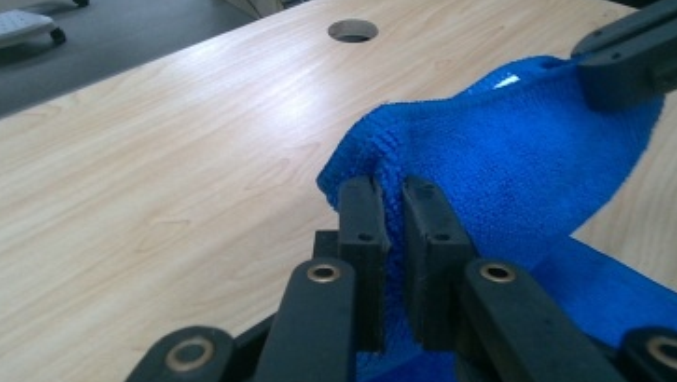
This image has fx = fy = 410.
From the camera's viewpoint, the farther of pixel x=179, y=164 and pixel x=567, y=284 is pixel x=179, y=164.
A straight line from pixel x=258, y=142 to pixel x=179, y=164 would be 5.4 cm long.
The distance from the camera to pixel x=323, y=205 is 24.3 cm.
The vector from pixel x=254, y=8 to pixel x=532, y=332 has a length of 184.1 cm.
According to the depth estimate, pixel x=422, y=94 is 31.9 cm from the camera.
